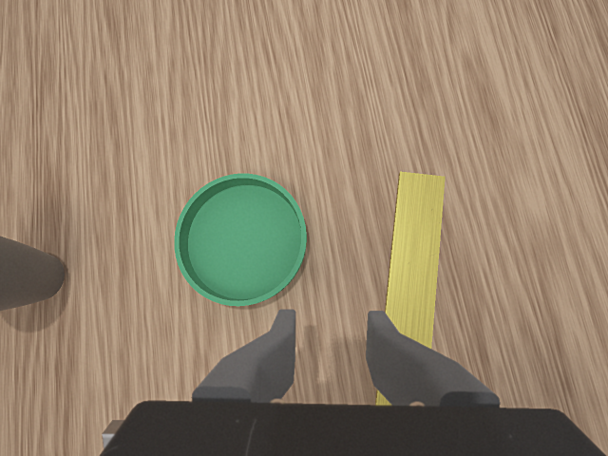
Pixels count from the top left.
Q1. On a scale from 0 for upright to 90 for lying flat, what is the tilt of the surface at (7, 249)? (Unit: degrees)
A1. Approx. 5 degrees.

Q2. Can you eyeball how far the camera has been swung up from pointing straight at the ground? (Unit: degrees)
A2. Approx. 11 degrees.

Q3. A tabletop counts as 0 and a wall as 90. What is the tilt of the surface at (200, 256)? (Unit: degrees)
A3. Approx. 0 degrees.

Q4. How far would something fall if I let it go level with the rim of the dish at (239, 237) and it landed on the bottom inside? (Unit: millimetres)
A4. Approx. 12 millimetres.

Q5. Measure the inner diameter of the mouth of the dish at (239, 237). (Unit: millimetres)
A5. Approx. 75 millimetres.

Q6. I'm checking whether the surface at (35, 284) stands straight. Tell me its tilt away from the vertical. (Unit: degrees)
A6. Approx. 9 degrees.

